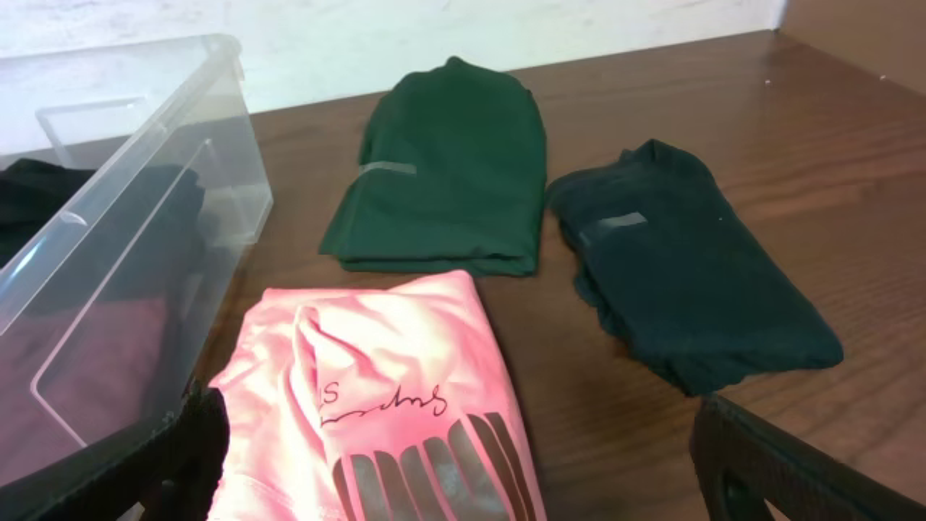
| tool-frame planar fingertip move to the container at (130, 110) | left: 27 cm and up: 2 cm |
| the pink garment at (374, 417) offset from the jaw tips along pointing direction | 9 cm |
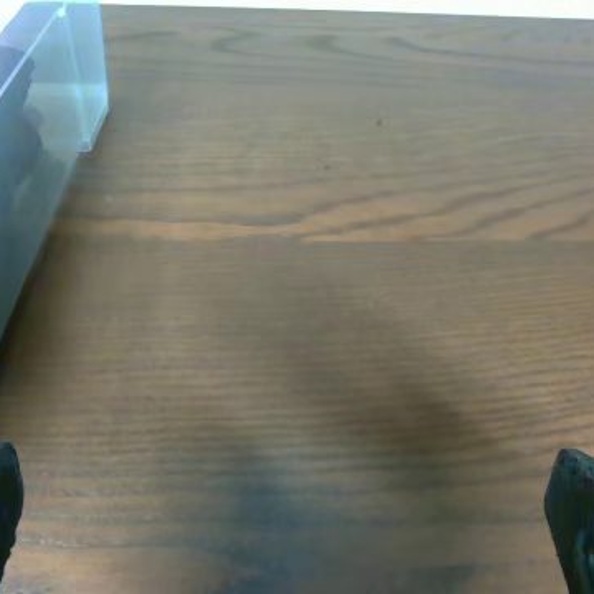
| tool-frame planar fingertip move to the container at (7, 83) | left: 12 cm and up: 6 cm |
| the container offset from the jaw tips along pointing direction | 18 cm |
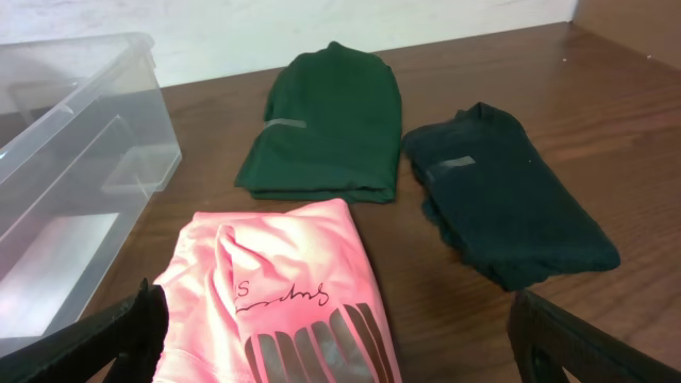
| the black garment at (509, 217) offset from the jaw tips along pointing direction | 14 cm |
